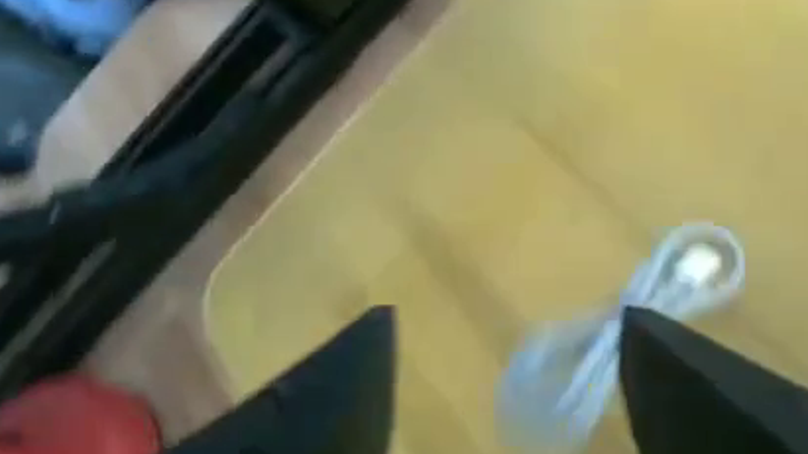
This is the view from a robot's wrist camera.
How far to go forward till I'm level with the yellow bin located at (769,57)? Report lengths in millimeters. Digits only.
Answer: 155
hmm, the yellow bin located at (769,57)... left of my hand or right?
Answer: right
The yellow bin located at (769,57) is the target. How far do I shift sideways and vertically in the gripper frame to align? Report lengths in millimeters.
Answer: 107 right, 34 up
